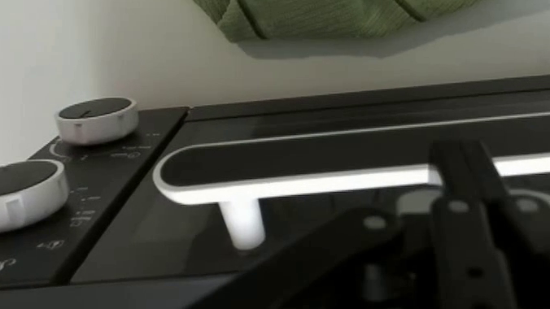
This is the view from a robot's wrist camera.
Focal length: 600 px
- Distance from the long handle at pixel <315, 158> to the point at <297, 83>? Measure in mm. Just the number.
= 207
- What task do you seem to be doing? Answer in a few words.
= Reaching for the oven door handle
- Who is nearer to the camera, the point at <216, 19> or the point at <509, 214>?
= point at <509, 214>
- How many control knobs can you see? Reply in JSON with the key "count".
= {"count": 2}
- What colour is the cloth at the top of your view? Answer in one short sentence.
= The cloth is green.
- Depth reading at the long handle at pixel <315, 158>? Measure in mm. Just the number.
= 192
